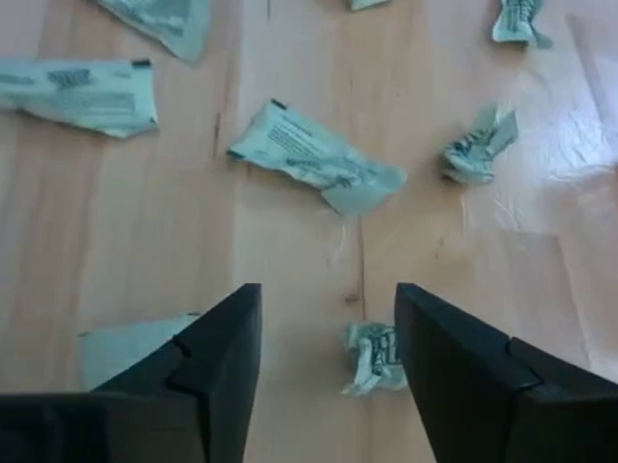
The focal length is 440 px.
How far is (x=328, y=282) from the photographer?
5.82 inches

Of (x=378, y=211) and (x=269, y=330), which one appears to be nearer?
(x=269, y=330)

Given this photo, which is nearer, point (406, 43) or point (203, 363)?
point (203, 363)

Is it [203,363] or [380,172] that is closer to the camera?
[203,363]

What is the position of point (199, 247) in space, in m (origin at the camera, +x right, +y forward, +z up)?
(-0.035, 0.140, -0.005)

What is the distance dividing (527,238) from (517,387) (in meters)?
0.130

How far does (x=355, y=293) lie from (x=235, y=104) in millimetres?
82

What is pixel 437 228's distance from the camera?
167mm

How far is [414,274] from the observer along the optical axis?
0.158m

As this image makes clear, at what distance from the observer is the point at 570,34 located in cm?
23.8

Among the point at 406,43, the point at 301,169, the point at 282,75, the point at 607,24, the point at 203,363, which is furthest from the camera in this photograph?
the point at 607,24

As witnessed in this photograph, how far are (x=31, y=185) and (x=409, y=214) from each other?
128 mm

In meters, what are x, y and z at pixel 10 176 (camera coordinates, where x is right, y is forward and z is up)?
(-0.092, 0.132, 0.017)

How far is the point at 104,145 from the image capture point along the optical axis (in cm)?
14.4

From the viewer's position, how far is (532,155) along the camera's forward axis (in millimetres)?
196

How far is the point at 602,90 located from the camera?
22.7 cm

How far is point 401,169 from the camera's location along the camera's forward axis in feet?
0.529

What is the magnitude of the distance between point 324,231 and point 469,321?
0.245 ft

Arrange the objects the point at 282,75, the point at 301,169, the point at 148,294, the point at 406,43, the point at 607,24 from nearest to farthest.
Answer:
the point at 148,294
the point at 301,169
the point at 282,75
the point at 406,43
the point at 607,24

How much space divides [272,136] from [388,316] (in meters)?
0.076

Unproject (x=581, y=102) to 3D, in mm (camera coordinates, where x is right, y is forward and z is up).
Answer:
(135, 219, 64)

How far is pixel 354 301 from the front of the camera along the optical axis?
0.148 meters

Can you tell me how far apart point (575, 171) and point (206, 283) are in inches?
6.72
